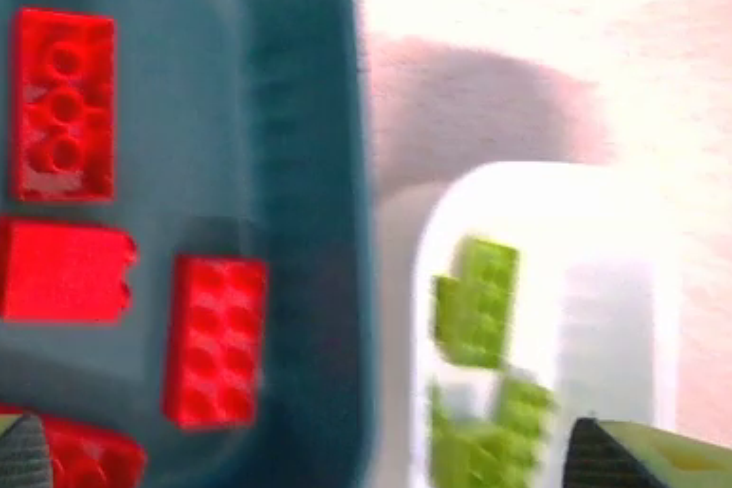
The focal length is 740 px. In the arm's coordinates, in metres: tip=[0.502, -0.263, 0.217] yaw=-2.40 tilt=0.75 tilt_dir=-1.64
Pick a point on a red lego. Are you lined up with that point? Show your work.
Red lego: at (217, 291)
Spot straight below the gripper: (12, 300)
Gap right in the image ≈ 0.077 m
Gap up in the image ≈ -0.003 m
Image right, in the arm's axes = (cos(yaw), sin(yaw)) = (cos(-2.40), sin(-2.40)) = (-0.737, -0.675)
Image up, in the arm's axes = (-sin(yaw), cos(yaw)) = (0.675, -0.737)
Move = gap right × image right + gap up × image up = 0.077 × (-0.737, -0.675) + (-0.003) × (0.675, -0.737) = (-0.059, -0.050) m
Goal = tip + move = (0.502, -0.263) + (-0.059, -0.050) = (0.443, -0.313) m
Length of the move = √((-0.059)² + (-0.050)²) = 0.077 m
Lined up (within 0.02 m)? 0.077 ≥ 0.02, so no
